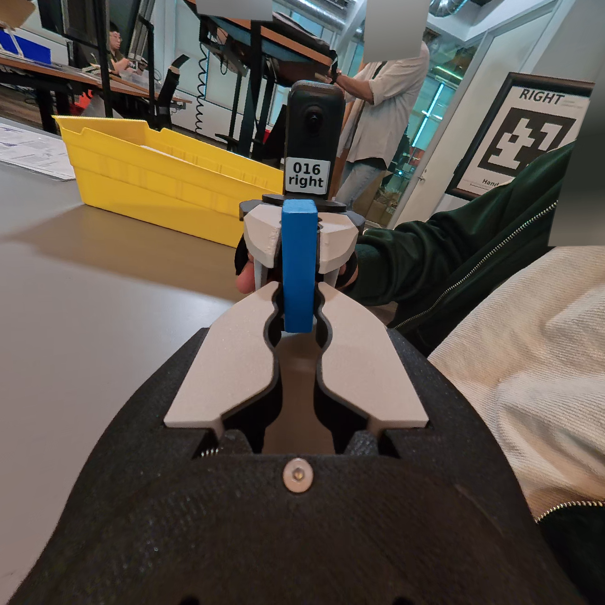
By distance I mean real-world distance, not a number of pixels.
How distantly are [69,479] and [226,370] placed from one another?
0.426ft

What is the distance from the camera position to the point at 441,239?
36.2 cm

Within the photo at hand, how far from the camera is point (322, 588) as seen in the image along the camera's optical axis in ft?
0.123

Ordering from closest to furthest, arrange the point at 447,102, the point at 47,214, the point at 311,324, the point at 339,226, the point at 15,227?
1. the point at 311,324
2. the point at 339,226
3. the point at 15,227
4. the point at 47,214
5. the point at 447,102

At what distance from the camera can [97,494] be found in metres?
0.051

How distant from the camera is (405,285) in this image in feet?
1.215

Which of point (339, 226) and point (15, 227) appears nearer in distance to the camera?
point (339, 226)

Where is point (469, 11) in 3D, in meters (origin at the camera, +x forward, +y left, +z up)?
(2.994, -1.972, 3.429)

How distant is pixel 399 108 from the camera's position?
1686 mm

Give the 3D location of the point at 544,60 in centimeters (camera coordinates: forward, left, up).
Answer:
(206.7, -197.2, 196.9)

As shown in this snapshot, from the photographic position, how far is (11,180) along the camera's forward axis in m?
0.352

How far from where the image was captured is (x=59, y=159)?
0.463 m

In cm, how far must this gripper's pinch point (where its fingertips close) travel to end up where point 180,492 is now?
10.9

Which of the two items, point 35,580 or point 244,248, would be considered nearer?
point 35,580

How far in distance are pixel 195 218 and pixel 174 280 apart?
5.03 inches

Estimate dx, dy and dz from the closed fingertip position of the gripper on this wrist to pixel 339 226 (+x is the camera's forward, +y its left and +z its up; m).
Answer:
(0.006, -0.024, 0.036)

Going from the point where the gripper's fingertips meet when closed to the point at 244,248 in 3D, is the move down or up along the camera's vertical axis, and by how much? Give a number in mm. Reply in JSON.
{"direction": "up", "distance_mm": 29}

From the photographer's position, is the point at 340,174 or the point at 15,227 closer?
the point at 15,227

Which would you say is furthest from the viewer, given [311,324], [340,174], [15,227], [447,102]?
[447,102]

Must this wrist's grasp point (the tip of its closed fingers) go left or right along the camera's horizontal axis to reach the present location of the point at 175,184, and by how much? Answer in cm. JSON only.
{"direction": "left", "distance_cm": 16.7}

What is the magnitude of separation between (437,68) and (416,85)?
10.021 ft

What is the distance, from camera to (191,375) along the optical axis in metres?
0.076

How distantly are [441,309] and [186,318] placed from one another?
0.304 metres

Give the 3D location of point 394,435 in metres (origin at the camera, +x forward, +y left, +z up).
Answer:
(0.061, -0.022, -0.032)

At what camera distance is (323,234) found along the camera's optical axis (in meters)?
0.127

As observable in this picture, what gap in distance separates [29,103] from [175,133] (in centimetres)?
521.6

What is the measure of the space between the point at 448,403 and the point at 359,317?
0.042 meters
